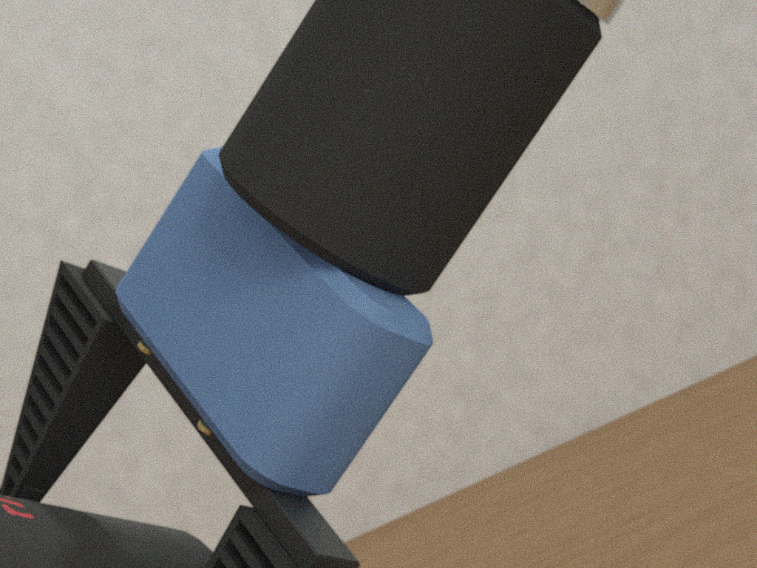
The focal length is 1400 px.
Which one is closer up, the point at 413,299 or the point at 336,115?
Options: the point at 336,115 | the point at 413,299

the point at 336,115

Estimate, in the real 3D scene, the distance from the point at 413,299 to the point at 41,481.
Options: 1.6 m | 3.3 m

3.3 m

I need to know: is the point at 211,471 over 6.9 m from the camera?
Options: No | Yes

No

